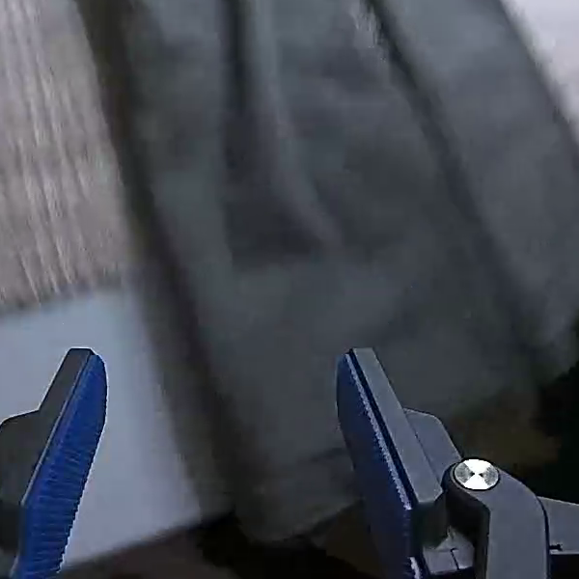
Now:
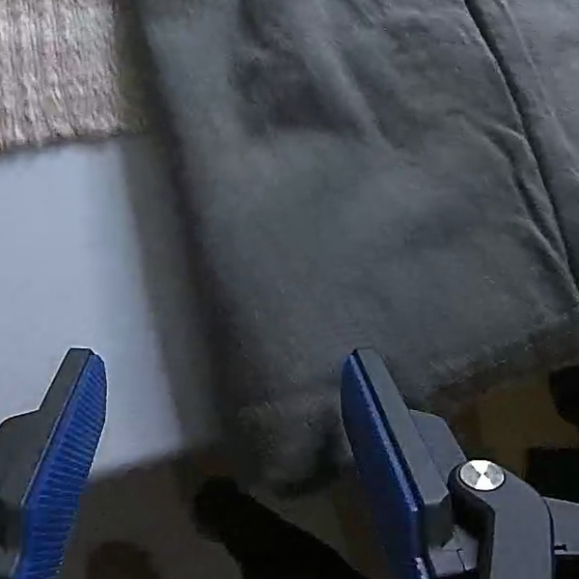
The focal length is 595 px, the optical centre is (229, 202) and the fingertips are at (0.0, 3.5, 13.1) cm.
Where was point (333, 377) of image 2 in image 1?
[319, 454]
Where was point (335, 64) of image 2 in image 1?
[306, 195]
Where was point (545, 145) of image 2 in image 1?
[491, 237]
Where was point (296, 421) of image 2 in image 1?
[283, 491]
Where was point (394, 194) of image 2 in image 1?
[361, 304]
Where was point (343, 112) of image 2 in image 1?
[315, 239]
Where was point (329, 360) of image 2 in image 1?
[315, 444]
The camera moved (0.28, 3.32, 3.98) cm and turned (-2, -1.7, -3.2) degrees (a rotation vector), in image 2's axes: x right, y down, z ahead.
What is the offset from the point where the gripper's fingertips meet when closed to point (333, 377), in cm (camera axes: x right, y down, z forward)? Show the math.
Same point in image 1: (319, 454)
Lens distortion: too large to triangulate
Depth by eye ≈ 14.3 cm
Right of the camera ≈ 2.6 cm
Down from the camera ≈ 4.4 cm
From the fingertips = (right, down, depth) - fingertips = (2.6, 4.4, 14.3) - (0.0, 3.5, 13.1) = (2.6, 0.9, 1.2) cm
If I closed now, would that point be between the fingertips? maybe
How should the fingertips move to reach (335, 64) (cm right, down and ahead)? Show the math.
Same point in image 1: (306, 195)
Lens distortion: small
Corrected for the turn = (306, 195) rotated by (2, 1.7, 3.2) degrees = (325, 179)
Disparity in y = 179 - 64 = 115 px
Pixels from centre = 179 - 202 = -23 px
Depth = (focal length · move down - pixels from centre · move ahead) / disparity = (595 · 3.32 - (-23) · 3.98) / 115 = (1975.4 - (-91.54)) / 115 = 2066.94 / 115 = 18.0 cm
Right of the camera ≈ 3.3 cm
Down from the camera ≈ -4.3 cm
From the fingertips = (right, down, depth) - fingertips = (3.3, -4.3, 18.0) - (0.0, 3.5, 13.1) = (3.3, -7.8, 4.9) cm
If I closed now, would that point be between the fingertips? no
